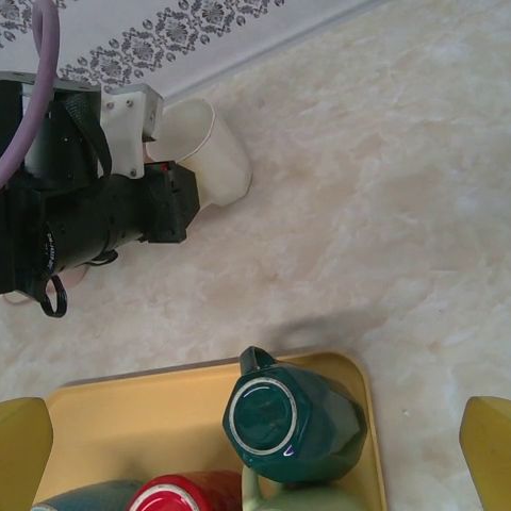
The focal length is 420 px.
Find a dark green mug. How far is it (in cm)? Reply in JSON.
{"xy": [294, 426], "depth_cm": 25.2}
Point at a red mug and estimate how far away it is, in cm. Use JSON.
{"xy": [193, 490], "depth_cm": 29.2}
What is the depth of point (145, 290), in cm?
50.9
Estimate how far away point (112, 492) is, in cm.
35.2
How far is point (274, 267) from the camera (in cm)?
44.3
